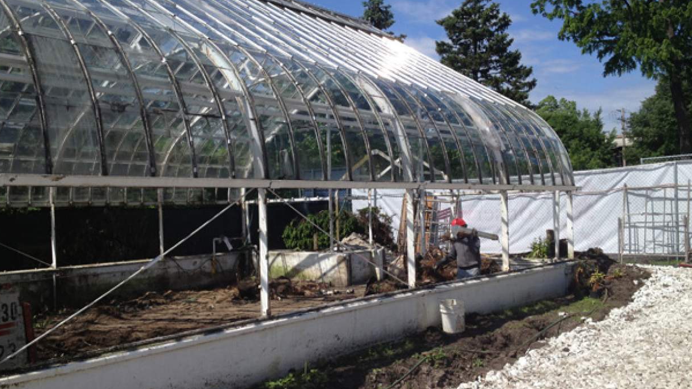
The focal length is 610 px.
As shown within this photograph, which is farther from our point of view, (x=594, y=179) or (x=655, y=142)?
(x=655, y=142)

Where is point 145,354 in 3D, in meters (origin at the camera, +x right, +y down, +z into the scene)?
(-2.07, 1.65, 6.23)

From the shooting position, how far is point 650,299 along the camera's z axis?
12046mm

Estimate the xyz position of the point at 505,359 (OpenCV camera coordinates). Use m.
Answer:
(2.12, 2.20, 8.04)

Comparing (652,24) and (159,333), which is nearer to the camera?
(159,333)

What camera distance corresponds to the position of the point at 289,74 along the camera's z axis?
9130 millimetres

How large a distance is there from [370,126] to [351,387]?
439cm

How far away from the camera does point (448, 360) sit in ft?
26.2

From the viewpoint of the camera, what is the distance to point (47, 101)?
20.0 ft

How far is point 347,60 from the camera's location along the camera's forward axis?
11.8 metres

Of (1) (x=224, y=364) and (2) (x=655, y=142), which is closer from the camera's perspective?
(1) (x=224, y=364)

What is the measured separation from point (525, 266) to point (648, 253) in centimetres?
609

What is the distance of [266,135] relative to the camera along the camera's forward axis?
330 inches

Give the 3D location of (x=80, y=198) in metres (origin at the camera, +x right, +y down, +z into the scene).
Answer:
(-5.90, 0.09, 13.45)

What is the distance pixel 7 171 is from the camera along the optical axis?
5881 millimetres

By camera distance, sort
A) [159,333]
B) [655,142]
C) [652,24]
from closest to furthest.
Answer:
[159,333] → [652,24] → [655,142]

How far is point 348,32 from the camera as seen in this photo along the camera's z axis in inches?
640

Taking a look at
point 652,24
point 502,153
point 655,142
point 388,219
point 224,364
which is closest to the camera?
point 224,364

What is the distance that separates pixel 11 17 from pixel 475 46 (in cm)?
3593

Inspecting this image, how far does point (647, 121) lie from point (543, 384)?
3805cm

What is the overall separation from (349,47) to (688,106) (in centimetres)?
3084

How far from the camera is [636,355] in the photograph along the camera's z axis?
8176 millimetres

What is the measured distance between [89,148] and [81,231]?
823 centimetres
